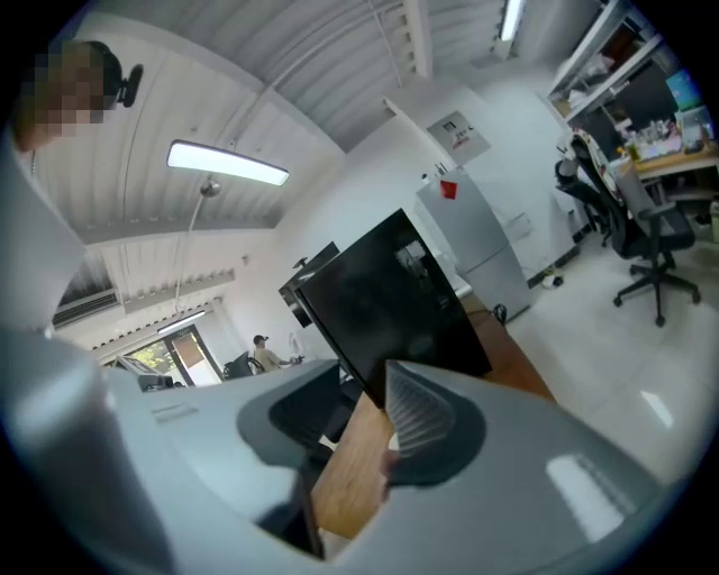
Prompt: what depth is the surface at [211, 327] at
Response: About 3.77 m.

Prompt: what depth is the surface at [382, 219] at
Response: About 2.01 m.

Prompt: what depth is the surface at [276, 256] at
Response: About 2.83 m.

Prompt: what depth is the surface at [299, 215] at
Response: About 2.47 m.

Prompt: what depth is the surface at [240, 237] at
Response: About 2.59 m.

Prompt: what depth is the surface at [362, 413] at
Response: About 0.51 m.

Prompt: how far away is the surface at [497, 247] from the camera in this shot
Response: I'd estimate 1.25 m.

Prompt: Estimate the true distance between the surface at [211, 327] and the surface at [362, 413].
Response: About 5.44 m apart.

